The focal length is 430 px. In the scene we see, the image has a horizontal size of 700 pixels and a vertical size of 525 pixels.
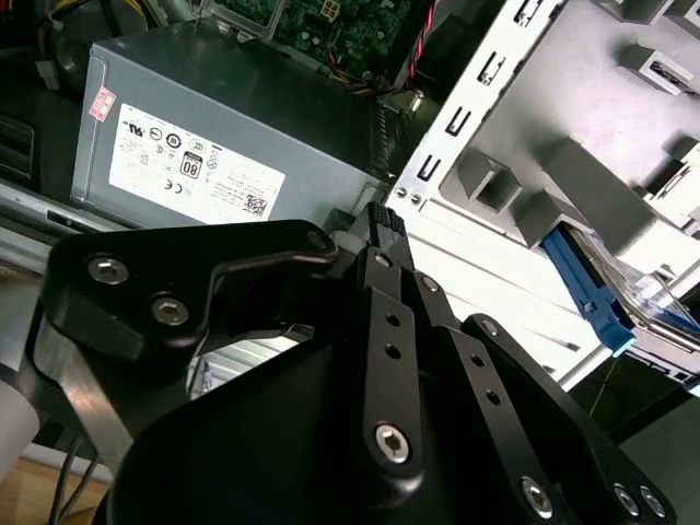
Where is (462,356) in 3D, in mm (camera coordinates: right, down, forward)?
(25, 21, 94)

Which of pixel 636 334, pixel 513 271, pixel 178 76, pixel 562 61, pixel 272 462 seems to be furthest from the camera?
pixel 513 271

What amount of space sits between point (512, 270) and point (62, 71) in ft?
1.358

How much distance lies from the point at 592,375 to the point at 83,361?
6.055 feet

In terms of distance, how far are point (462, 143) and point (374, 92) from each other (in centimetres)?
15.4

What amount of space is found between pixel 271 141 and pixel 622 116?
28.3 centimetres

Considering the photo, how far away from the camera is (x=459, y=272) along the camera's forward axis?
42.1cm

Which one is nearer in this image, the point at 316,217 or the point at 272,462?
the point at 272,462

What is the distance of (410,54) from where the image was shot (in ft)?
0.559

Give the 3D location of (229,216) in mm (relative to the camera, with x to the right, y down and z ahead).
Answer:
(-60, -22, 216)

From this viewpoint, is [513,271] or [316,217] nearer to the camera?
[316,217]

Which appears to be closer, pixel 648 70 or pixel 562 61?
pixel 648 70

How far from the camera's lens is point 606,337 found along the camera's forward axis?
0.826ft

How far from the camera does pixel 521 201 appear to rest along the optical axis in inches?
14.61

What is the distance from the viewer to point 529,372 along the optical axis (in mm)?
106

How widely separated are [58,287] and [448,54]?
164 mm

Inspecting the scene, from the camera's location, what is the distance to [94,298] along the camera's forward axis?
6.8cm

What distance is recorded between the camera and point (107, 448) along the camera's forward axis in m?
0.067

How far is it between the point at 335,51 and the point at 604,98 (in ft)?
0.669

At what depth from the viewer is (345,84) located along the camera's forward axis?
0.309 meters

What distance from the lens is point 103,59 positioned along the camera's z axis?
17.8cm

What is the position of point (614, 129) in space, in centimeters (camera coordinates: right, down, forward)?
(20.6, -10.2, 33.2)

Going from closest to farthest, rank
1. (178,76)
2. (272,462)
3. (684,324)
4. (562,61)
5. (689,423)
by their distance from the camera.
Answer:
(272,462) < (178,76) < (684,324) < (562,61) < (689,423)
